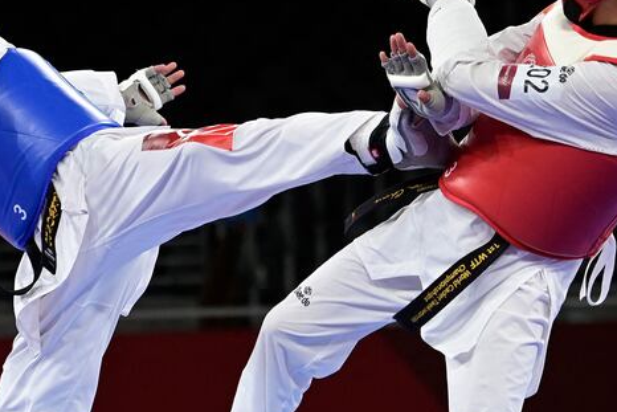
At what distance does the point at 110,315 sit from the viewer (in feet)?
34.3

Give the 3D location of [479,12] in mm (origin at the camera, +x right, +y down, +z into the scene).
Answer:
(1168, -1317, 22219)

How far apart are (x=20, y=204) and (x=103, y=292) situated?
0.47 m

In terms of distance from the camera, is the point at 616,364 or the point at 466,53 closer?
the point at 466,53

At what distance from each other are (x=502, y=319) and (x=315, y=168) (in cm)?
88

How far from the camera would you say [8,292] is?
10.4 meters

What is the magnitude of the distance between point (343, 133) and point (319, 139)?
0.09 m

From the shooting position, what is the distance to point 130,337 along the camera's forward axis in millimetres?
17130

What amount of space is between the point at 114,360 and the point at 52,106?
7202 millimetres

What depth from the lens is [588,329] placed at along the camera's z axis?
16.9m

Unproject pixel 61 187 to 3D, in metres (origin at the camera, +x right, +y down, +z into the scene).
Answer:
(-0.76, -0.06, 10.03)

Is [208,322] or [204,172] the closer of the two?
[204,172]

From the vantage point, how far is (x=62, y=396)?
404 inches

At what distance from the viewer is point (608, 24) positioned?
8.84 meters

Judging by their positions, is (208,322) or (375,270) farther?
(208,322)

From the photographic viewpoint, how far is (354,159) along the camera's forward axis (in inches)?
372

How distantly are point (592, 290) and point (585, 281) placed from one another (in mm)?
183

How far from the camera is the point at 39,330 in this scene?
10134 millimetres

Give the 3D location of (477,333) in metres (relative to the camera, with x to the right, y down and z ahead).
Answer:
(0.47, 0.35, 9.07)

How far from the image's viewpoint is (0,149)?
33.1 feet

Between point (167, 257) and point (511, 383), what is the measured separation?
1086 centimetres
